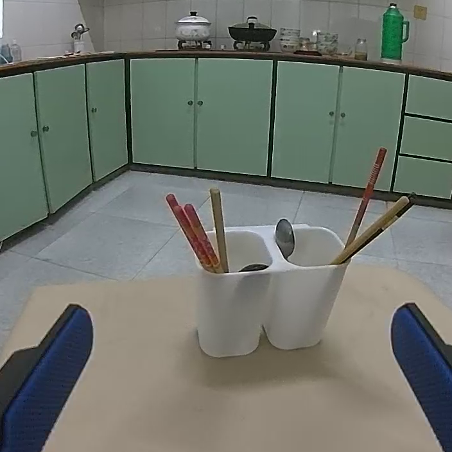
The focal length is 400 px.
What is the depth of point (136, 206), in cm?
202.6
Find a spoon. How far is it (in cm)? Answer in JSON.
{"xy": [284, 231], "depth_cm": 38.5}
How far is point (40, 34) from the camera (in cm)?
215.5
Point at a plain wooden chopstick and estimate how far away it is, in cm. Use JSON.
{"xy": [402, 205], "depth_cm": 30.4}
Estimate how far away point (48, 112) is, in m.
1.67
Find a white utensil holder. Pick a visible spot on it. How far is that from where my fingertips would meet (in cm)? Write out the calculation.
Where the fingertips would meet: pixel (243, 307), depth ≈ 13.1 cm
White utensil holder: pixel (288, 298), depth ≈ 37.3 cm
Forward = object depth - fingertip depth = 37.3 - 13.1 = 24.2 cm
Right of the fingertips ≈ 4.3 cm
Down from the fingertips ≈ 5.6 cm
Distance = sqrt(forward^2 + right^2 + down^2) = sqrt(24.2^2 + 4.3^2 + 5.6^2) = 25.2 cm
